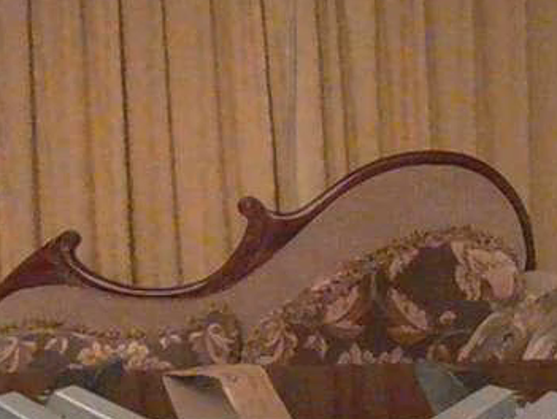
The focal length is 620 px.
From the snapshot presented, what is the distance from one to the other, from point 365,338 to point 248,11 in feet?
4.461

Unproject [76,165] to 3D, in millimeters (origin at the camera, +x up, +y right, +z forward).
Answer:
(170, -780, 2369)

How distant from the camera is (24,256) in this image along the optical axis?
238.3 centimetres

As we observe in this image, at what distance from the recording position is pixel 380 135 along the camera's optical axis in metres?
2.353

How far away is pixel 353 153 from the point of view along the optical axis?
234.7cm

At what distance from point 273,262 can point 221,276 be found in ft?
0.539

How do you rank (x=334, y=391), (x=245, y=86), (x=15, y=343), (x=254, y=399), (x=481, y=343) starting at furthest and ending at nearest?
(x=245, y=86), (x=15, y=343), (x=481, y=343), (x=334, y=391), (x=254, y=399)

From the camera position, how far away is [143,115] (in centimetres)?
236.0

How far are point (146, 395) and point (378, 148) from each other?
1883mm

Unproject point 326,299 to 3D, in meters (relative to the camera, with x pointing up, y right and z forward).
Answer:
(-0.229, 0.120, 1.589)

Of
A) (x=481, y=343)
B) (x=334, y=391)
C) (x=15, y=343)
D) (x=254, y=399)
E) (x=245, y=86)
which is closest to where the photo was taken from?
(x=254, y=399)

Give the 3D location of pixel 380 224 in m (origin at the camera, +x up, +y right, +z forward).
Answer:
(-0.043, 0.284, 1.766)

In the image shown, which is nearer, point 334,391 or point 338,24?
point 334,391

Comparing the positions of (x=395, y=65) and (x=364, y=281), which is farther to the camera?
(x=395, y=65)

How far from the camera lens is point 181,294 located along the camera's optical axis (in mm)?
1850

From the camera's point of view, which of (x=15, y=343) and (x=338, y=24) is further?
(x=338, y=24)

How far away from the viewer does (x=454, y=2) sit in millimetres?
2353

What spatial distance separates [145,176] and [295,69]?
701 millimetres

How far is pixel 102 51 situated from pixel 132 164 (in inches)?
17.44

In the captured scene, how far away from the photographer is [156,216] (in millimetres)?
2381

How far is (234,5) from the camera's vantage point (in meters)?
2.333

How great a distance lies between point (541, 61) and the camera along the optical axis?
235.4 cm

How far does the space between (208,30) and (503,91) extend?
1120 millimetres
